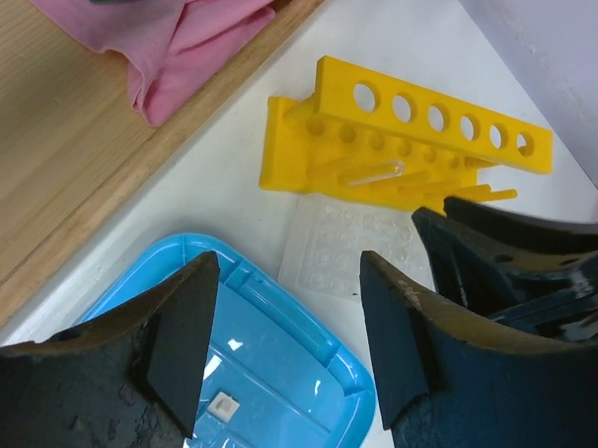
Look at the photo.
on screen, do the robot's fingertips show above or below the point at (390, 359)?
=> Above
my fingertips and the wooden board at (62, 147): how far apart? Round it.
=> Roughly 20 centimeters
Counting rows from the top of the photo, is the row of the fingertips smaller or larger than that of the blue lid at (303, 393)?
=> Smaller
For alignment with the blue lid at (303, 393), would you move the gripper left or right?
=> Right
